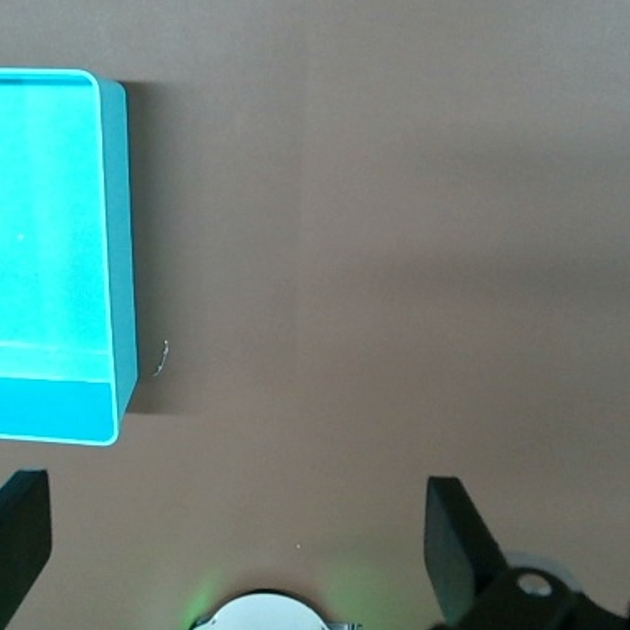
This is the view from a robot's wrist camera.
Prompt: For pointing straight at the bin at pixel (117,249), is the needed shift up or down in the camera frame?
Response: up

Prompt: State the lateral offset of the bin at pixel (117,249) with respect to the gripper tips. Give it in cm.
Response: 13.6 to the left

Prompt: What distance along the pointing axis separates the jaws from the bin at pixel (117,249)? Give it in cm.
Response: 42.0

